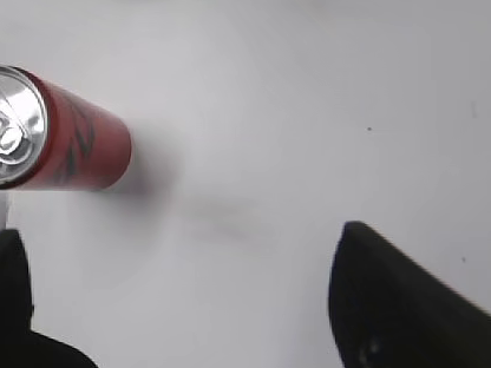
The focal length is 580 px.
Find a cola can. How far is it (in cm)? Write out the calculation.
Position in the image: (11, 130)
Endpoints: (32, 188), (33, 74)
Apparent span = √((33 - 32)² + (188 - 74)²) = 114 px
True span ≈ 5.1 cm
Depth = focal length × true span / apparent span = 580 × 5.1 / 114 = 25.9 cm
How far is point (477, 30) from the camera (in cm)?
35.8
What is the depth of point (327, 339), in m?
0.359
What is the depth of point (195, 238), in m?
0.378
